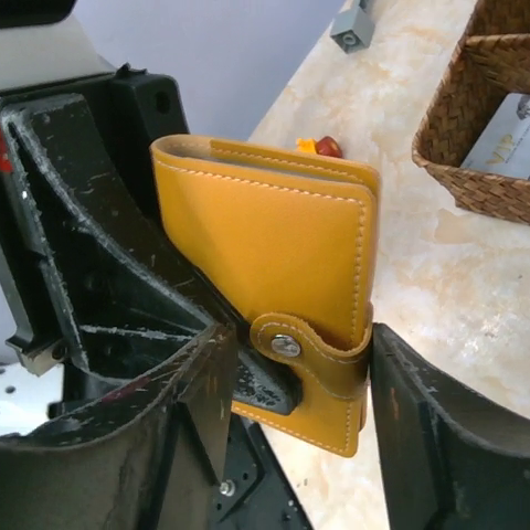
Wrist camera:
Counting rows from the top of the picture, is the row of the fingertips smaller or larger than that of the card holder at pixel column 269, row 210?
The row number is larger for the fingertips.

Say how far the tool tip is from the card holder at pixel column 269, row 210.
Measured at the fingertips, my distance to the card holder at pixel column 269, row 210 is 4.1 centimeters.

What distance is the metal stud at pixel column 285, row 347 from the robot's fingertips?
From the end effector fingertips to the metal stud at pixel column 285, row 347 it is 0.6 centimeters.

